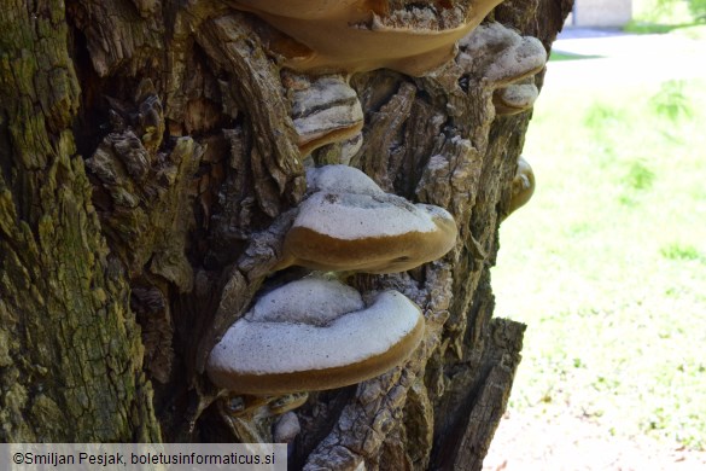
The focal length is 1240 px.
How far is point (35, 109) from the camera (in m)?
0.710
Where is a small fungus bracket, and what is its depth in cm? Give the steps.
Position in the image: (502, 65)
Endpoints: (473, 32), (534, 103)
Apparent size = √((534 − 473)² + (103 − 32)²) = 94 px
True size ≈ 7.0 cm
Distance = focal length × true size / apparent size = 1240 × 7.0 / 94 = 92.3 cm
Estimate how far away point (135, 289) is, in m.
0.796
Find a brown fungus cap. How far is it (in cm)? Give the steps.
Position in the image: (315, 339)
Endpoints: (206, 364), (421, 318)
Apparent size = √((421 − 206)² + (364 − 318)²) = 220 px
True size ≈ 13.5 cm
Distance = focal length × true size / apparent size = 1240 × 13.5 / 220 = 76.1 cm
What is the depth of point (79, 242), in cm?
73.5
